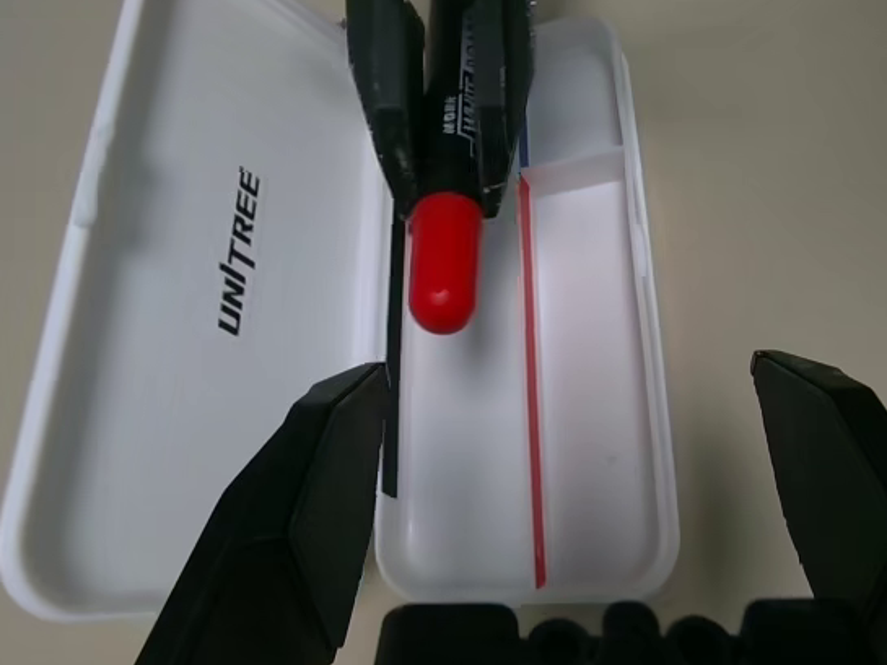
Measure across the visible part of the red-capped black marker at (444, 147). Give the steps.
Real size ~ 1.6 cm
Opposite edges: (418, 146), (475, 150)
Size in pixels = sqrt((475 - 418)**2 + (150 - 146)**2) = 57 px
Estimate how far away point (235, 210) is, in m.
0.188
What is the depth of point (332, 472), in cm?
9.4
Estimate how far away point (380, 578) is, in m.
0.192
